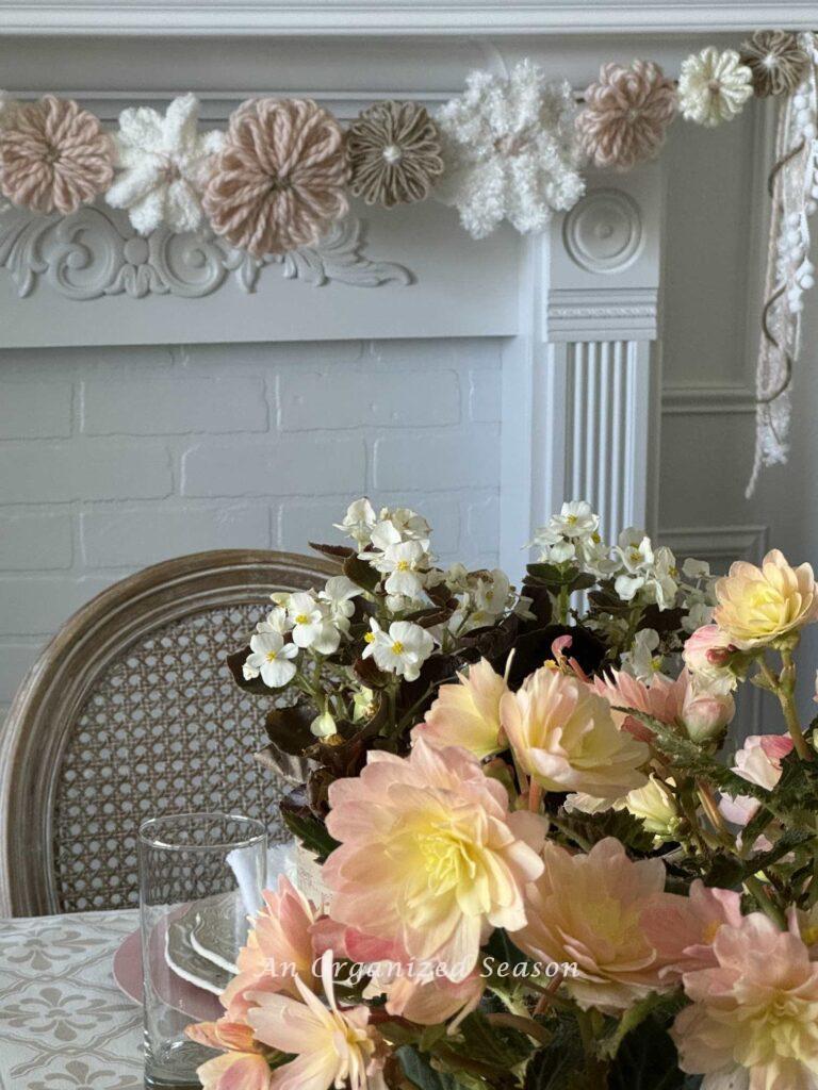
Q: distance the flower stem at (787, 703) and the surface at (377, 583)
A: I'd say 52.7 cm.
Q: Estimate the distance from the camera to the flower stem at (787, 703).
A: About 115.4 cm from the camera.
Q: As seen in the photo, which lies farther from the camera: the surface at (377, 583) or the surface at (561, 741)?
A: The surface at (377, 583) is the farther one.
Q: I'd like the distance from the camera to the surface at (782, 610).
A: Maybe 116.3 cm.
Q: How much distance separates the camera from the surface at (369, 822)?
A: It's 100.9 cm away.
